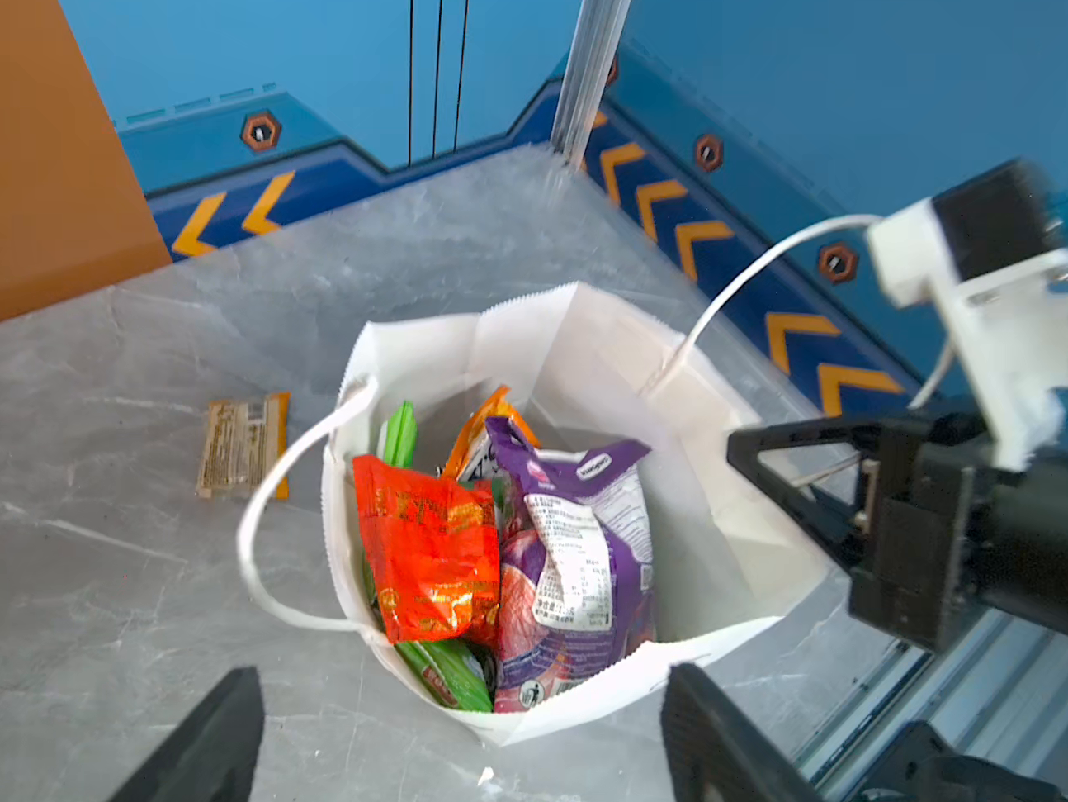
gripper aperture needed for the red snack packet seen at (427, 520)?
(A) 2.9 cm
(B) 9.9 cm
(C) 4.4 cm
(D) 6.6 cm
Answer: D
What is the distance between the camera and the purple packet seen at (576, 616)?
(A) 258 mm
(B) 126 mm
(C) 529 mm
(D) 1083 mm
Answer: A
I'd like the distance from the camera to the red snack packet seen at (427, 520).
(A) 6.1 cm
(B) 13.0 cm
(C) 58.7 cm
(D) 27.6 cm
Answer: D
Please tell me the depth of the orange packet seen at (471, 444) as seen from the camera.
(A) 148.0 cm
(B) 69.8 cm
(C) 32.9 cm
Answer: C
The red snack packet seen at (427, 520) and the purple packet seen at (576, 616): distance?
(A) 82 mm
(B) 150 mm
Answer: A
